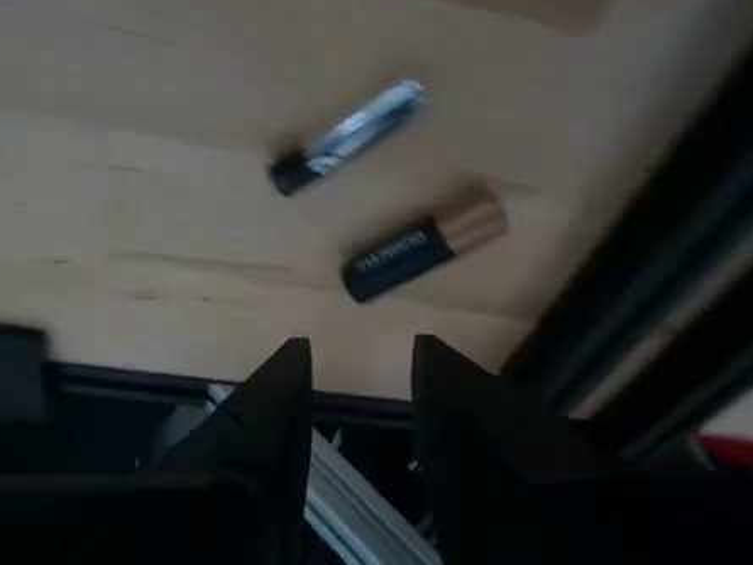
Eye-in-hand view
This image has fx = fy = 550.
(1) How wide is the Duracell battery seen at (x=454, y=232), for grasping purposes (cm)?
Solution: 1.4 centimetres
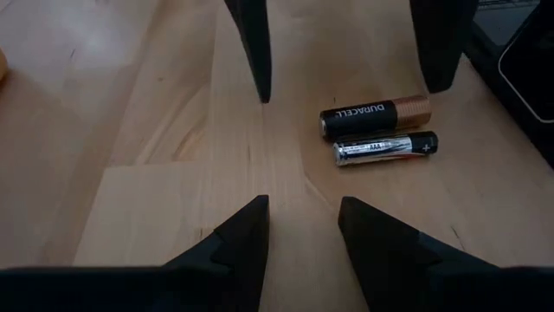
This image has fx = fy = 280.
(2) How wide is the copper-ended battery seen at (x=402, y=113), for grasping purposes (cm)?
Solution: 1.2 centimetres
